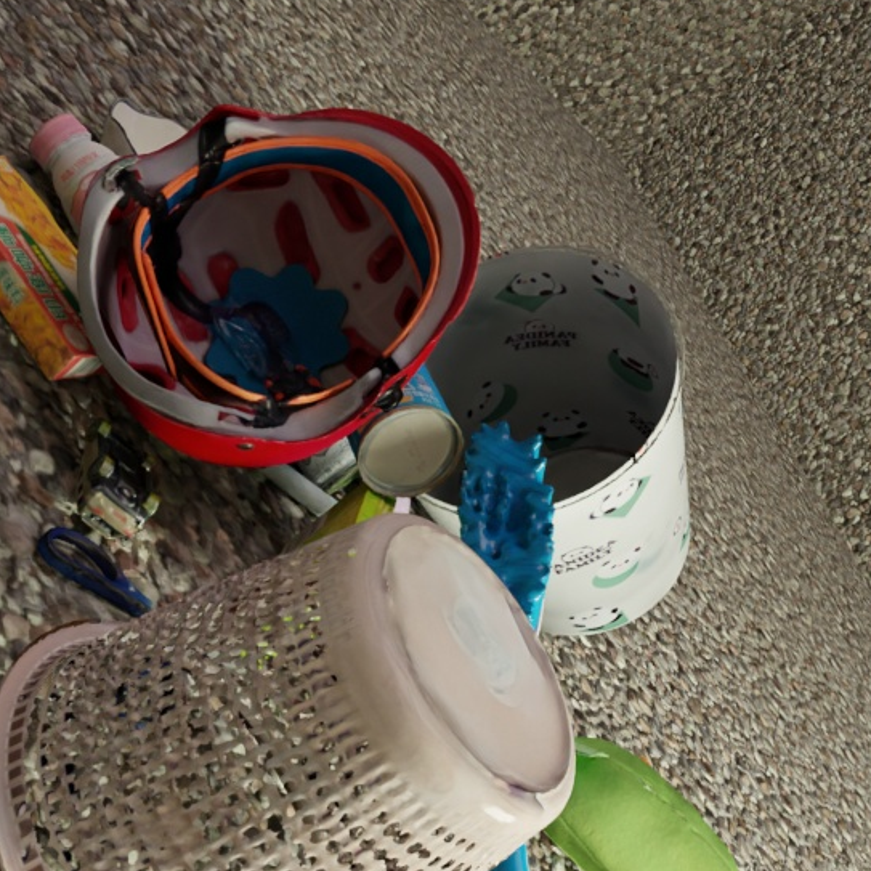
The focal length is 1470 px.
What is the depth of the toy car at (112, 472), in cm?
83.5
